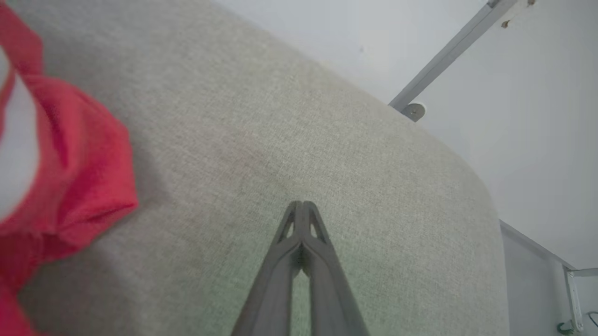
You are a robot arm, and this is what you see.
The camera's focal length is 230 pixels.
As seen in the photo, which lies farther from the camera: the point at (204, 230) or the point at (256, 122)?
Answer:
The point at (256, 122)
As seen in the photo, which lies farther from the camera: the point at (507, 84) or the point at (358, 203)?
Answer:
The point at (507, 84)
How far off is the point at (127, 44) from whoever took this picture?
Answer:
16.2 cm
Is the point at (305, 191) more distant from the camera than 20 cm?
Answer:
No
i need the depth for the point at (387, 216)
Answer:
18.9 cm
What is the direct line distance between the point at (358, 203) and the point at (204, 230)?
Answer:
11.5 cm
